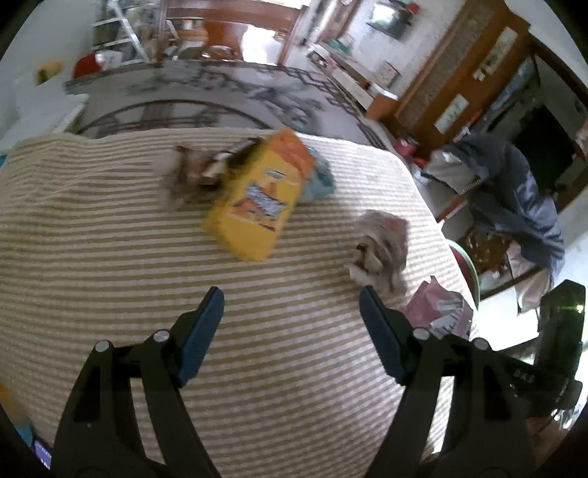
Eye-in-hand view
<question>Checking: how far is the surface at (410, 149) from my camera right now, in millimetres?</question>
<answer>Roughly 1958 millimetres.</answer>
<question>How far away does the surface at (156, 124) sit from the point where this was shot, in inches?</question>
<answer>Roughly 10.4 inches.</answer>
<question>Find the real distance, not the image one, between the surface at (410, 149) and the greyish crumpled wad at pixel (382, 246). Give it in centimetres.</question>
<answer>Roughly 222.4 centimetres.</answer>
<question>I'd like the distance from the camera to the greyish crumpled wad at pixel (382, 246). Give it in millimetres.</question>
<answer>Roughly 211 millimetres.</answer>
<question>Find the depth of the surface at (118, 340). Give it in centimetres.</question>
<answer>Roughly 13.1 centimetres.</answer>
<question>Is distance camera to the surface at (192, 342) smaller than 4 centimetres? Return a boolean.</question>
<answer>False</answer>
